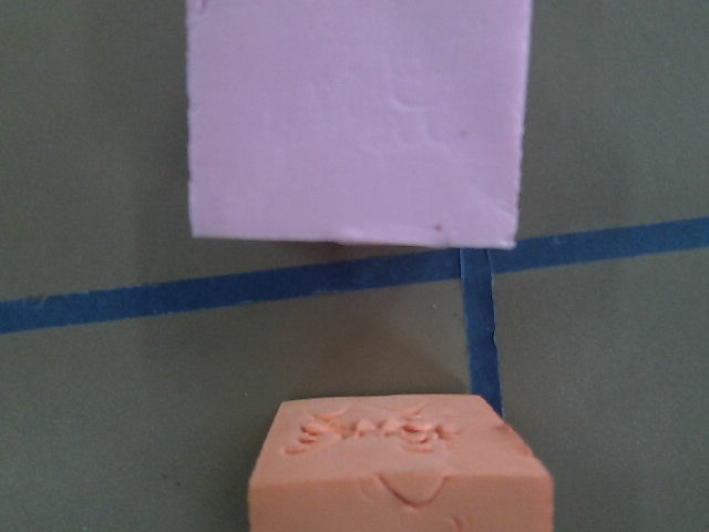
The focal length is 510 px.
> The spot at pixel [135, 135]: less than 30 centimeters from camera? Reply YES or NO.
YES.
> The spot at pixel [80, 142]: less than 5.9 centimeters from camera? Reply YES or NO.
NO.
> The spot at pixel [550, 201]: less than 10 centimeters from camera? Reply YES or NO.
NO.
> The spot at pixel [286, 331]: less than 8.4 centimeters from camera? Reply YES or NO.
NO.
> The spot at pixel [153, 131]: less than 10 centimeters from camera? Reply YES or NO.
NO.
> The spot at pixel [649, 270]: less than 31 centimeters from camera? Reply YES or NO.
YES.
